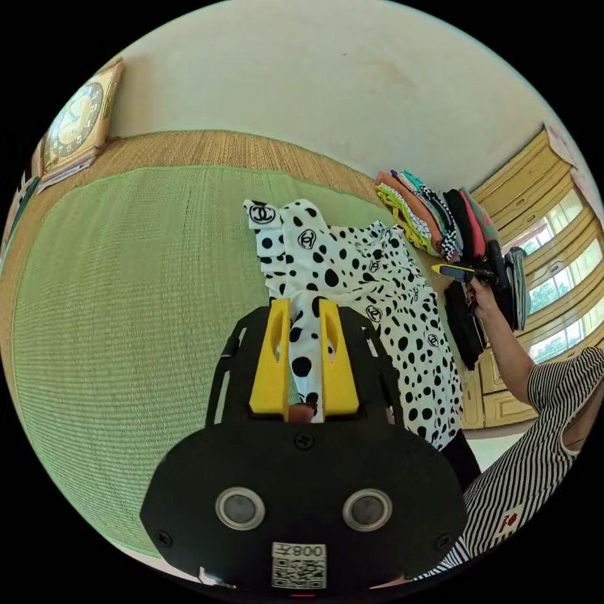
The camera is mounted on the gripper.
(1) Is it the spot at pixel 420,229 or the spot at pixel 407,362 that's closer to the camera?
A. the spot at pixel 420,229 B. the spot at pixel 407,362
Solution: B. the spot at pixel 407,362
(2) Okay, the spot at pixel 346,382 versus the spot at pixel 391,342: which one's closer to the camera?
A. the spot at pixel 346,382 B. the spot at pixel 391,342
Solution: A. the spot at pixel 346,382
(3) What's the depth to the spot at pixel 366,432?
A. 1.9 in B. 1.0 in C. 3.5 in
Solution: A. 1.9 in
(4) I want to know how far the spot at pixel 407,362 is from the spot at pixel 178,426.
A. 7.8 in B. 15.9 in C. 1.9 in D. 3.8 in
Solution: B. 15.9 in
(5) Depth-wise, the spot at pixel 443,387 or the spot at pixel 178,426: which comes first?
A. the spot at pixel 443,387 B. the spot at pixel 178,426
Solution: B. the spot at pixel 178,426
(6) what's the real distance the spot at pixel 346,382 to the spot at pixel 366,432
A. 1.7 in B. 1.0 in
Solution: B. 1.0 in
(7) What's the 3D distance the spot at pixel 391,342 to the spot at pixel 443,387?
A. 9.1 in B. 35.3 in C. 4.6 in D. 17.9 in
Solution: A. 9.1 in
